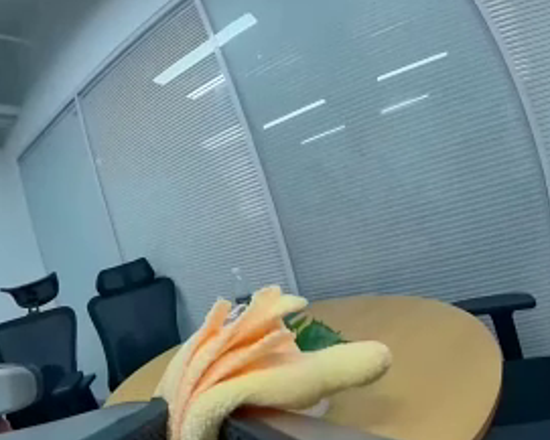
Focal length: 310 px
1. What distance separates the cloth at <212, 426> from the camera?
Approximately 0.3 ft.
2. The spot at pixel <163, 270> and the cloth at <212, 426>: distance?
Somewhere around 5.6 ft.
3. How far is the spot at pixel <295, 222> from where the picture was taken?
The camera is 4.5 ft from the spot at pixel <295, 222>.
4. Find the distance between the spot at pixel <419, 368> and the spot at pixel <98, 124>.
Close to 6.8 ft.
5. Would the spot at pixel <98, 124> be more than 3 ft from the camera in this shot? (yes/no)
Yes
